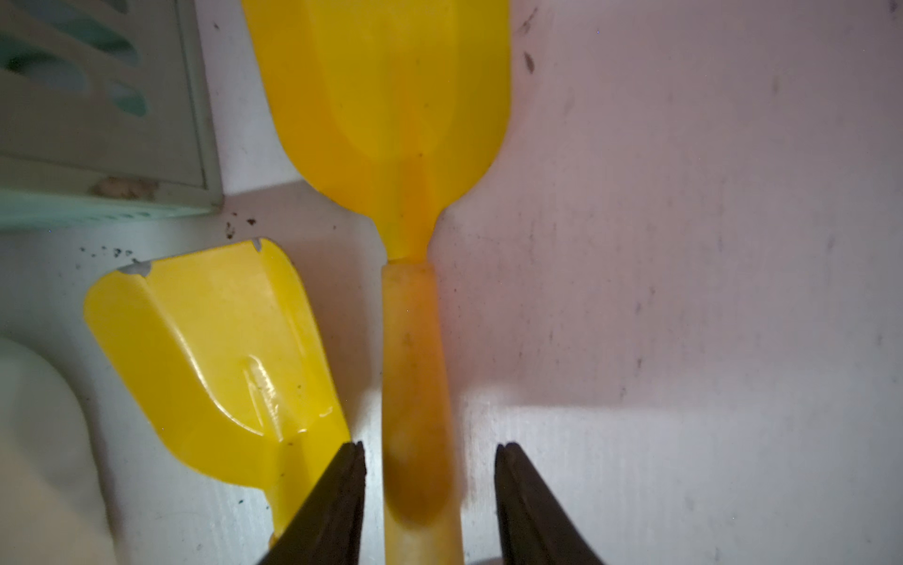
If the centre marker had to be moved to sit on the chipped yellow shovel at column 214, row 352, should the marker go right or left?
left
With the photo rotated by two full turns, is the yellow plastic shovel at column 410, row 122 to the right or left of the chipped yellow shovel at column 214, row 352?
right
